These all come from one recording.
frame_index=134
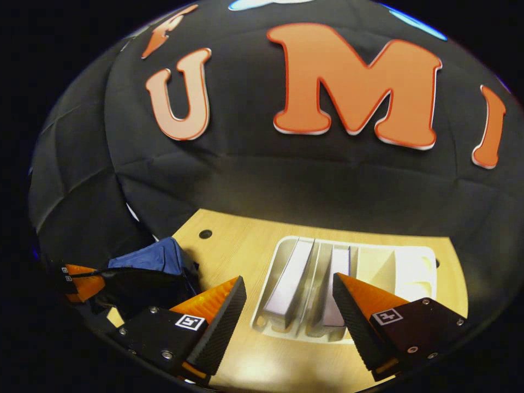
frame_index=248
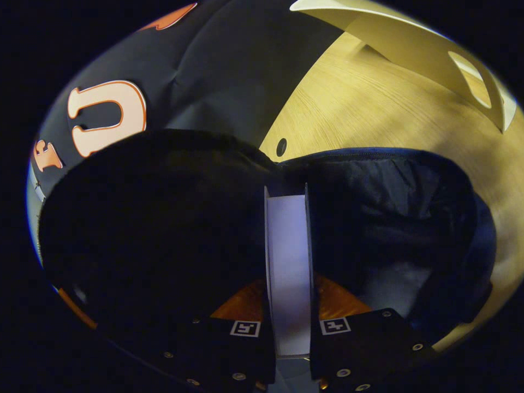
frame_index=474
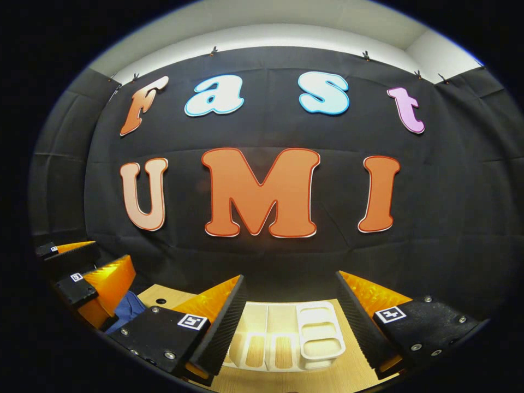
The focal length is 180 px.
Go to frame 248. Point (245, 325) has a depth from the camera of 7 centimeters.
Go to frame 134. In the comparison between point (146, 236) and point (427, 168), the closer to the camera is point (427, 168).
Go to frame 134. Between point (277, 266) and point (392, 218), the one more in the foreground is point (277, 266).
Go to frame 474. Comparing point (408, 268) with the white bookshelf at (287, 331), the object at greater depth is point (408, 268).
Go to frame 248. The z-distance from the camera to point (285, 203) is 13 centimeters.
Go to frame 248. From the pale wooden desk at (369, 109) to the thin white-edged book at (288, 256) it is 26 centimeters.
